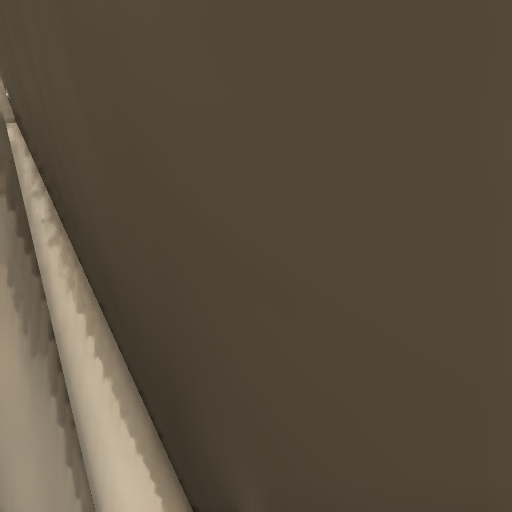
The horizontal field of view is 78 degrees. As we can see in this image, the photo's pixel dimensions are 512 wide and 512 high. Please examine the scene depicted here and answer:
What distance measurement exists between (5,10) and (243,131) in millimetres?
942

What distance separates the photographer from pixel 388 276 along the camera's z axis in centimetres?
7.1

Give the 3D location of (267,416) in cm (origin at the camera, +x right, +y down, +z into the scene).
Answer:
(0.5, 7.5, 14.8)

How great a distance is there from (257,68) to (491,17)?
0.056 metres

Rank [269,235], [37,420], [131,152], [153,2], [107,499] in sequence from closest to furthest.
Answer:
[269,235] < [153,2] < [131,152] < [37,420] < [107,499]

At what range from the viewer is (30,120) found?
44.58 inches

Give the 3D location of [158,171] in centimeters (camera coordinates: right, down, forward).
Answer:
(-5.4, -4.7, 17.5)

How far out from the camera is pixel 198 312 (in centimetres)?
18.8

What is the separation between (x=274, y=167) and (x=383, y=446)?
0.084 metres

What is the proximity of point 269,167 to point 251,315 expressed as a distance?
6.4cm

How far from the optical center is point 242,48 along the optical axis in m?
0.089

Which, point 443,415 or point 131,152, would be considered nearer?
point 443,415

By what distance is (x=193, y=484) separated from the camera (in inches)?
15.65

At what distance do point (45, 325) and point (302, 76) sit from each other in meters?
0.776

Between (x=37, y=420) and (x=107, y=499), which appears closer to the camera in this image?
(x=37, y=420)

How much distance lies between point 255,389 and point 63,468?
347mm

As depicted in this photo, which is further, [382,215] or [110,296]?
[110,296]

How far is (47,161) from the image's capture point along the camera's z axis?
992 mm

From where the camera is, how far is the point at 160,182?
0.583 ft

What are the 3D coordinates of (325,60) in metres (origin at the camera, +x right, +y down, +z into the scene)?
(0.015, -0.042, 0.068)

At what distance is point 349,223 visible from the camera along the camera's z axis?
0.248 ft

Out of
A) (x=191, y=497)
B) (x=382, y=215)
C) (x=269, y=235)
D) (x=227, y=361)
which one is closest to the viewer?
(x=382, y=215)

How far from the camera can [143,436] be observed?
578 mm
